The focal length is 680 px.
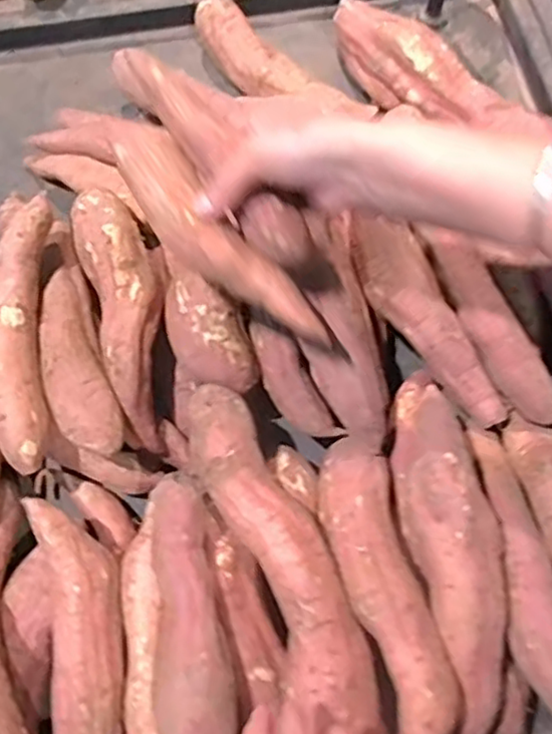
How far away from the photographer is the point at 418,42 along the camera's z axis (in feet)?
2.11

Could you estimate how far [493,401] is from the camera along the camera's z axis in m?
0.54

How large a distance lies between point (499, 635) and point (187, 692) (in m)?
0.20

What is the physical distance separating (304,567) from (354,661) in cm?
6.4

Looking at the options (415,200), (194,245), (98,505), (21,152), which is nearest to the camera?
(415,200)

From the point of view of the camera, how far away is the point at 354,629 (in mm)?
445

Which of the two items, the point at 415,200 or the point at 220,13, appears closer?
the point at 415,200

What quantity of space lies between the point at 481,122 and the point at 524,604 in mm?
432

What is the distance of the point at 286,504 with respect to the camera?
47.2cm

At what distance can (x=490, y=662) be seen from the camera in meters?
0.45

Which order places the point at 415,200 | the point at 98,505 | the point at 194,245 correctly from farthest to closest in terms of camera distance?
the point at 98,505, the point at 194,245, the point at 415,200

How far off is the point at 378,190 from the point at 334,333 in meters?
0.14

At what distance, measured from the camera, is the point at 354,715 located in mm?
413

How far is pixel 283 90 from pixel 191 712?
1.788ft

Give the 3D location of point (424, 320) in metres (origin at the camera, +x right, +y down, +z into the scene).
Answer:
(0.116, -0.037, 0.538)

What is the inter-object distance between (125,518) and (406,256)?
305 millimetres

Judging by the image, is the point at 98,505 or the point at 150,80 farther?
the point at 98,505

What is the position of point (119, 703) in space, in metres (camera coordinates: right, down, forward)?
(-0.103, 0.222, 0.450)

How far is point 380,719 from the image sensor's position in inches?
16.41

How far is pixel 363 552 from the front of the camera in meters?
0.46

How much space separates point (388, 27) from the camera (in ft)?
2.16

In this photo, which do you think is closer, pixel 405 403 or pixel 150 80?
pixel 150 80

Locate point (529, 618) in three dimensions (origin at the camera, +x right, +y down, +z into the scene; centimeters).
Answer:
(16.8, 16.7, 46.0)
